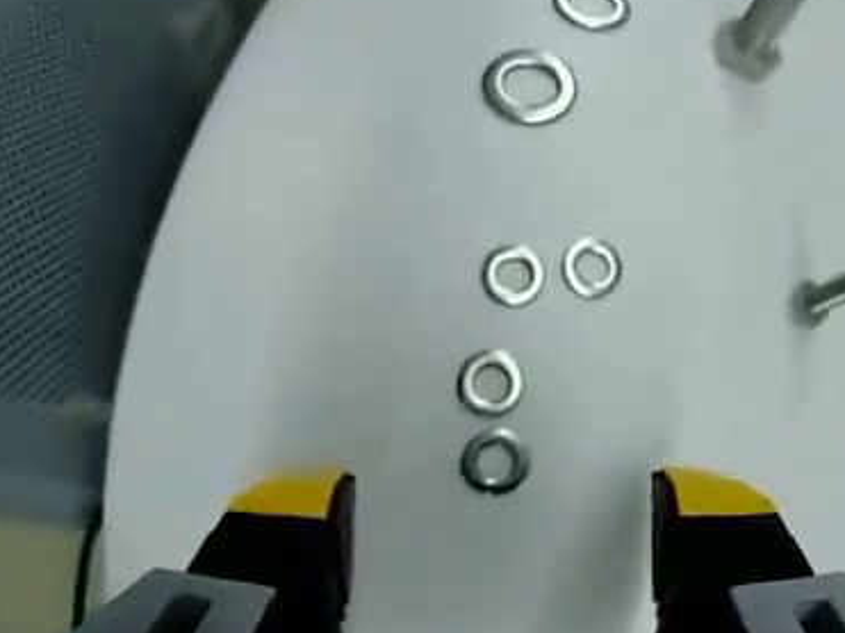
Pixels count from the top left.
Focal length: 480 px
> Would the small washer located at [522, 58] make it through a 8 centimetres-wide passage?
Yes.
